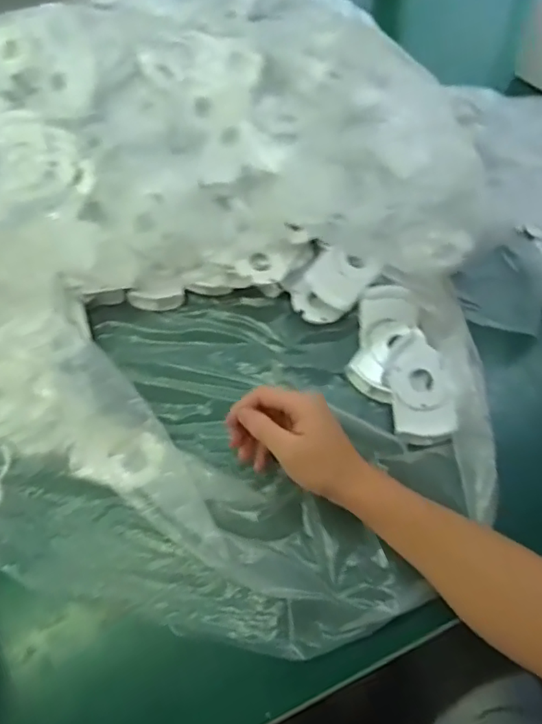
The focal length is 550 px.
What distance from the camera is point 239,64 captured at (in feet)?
1.994

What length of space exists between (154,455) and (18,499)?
129mm

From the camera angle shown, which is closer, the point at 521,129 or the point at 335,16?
the point at 335,16

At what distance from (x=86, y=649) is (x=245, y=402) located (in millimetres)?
247

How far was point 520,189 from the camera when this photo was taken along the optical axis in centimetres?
64.3

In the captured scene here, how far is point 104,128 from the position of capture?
0.654m

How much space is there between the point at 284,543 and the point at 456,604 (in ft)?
0.477

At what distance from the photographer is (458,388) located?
20.51 inches

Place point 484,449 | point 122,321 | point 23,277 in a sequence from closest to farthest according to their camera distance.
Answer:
1. point 484,449
2. point 23,277
3. point 122,321

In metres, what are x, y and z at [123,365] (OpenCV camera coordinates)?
(-0.159, 0.003, 0.595)

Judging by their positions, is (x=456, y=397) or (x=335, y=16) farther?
(x=335, y=16)

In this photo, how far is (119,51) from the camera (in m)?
0.640

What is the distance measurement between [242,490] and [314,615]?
0.122 metres

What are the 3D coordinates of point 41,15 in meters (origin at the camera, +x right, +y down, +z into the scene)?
(-0.277, -0.418, 0.664)

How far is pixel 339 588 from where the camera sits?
0.447 m

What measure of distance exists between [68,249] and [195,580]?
13.86 inches

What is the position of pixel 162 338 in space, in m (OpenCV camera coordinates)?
(-0.120, -0.026, 0.605)

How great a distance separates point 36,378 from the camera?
1.719 ft

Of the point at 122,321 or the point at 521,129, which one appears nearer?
the point at 122,321

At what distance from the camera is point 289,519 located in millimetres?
490

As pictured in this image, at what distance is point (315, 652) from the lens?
0.426 m

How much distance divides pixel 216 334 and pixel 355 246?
17.5cm

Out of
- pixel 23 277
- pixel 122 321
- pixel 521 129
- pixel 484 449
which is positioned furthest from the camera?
pixel 521 129
